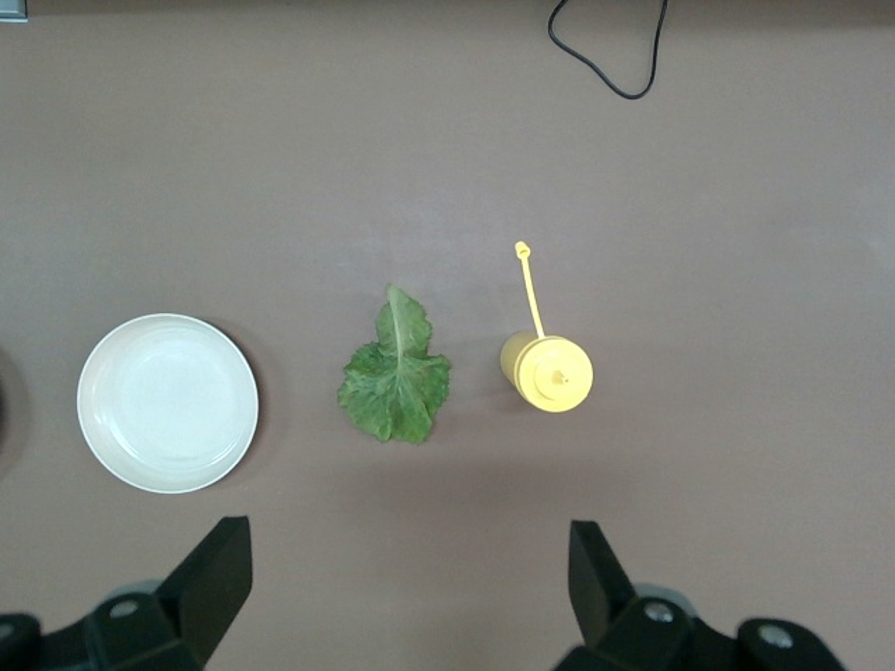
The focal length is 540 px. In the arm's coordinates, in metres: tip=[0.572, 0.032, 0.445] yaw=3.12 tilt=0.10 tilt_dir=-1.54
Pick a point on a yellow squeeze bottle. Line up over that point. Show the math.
Yellow squeeze bottle: at (548, 369)
Spot straight below the gripper: (440, 384)
Error right in the image ≈ 0.090 m
Error up in the image ≈ 0.028 m
Image right, in the arm's axes = (cos(yaw), sin(yaw)) = (cos(3.12), sin(3.12)) = (-1.000, 0.022)
Image up, in the arm's axes = (-sin(yaw), cos(yaw)) = (-0.022, -1.000)
Move = error right · image right + error up · image up = 0.090 · (-1.000, 0.022) + 0.028 · (-0.022, -1.000) = (-0.091, -0.026) m
New position = tip + move = (0.572, 0.032) + (-0.091, -0.026) = (0.481, 0.006) m
Length of the move = √((-0.091)² + (-0.026)²) = 0.095 m
Lined up to begin with (within 0.02 m)? 0.095 ≥ 0.02, so no
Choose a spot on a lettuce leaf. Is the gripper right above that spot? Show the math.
Lettuce leaf: at (393, 392)
Spot straight below the gripper: (440, 384)
Error right in the image ≈ -0.051 m
Error up in the image ≈ -0.006 m
Image right, in the arm's axes = (cos(yaw), sin(yaw)) = (cos(3.12), sin(3.12)) = (-1.000, 0.022)
Image up, in the arm's axes = (-sin(yaw), cos(yaw)) = (-0.022, -1.000)
Move = error right · image right + error up · image up = -0.051 · (-1.000, 0.022) + (-0.006) · (-0.022, -1.000) = (0.051, 0.005) m
New position = tip + move = (0.572, 0.032) + (0.051, 0.005) = (0.623, 0.037) m
Length of the move = √(0.051² + 0.005²) = 0.051 m
Lined up (within 0.02 m)? 0.051 ≥ 0.02, so no
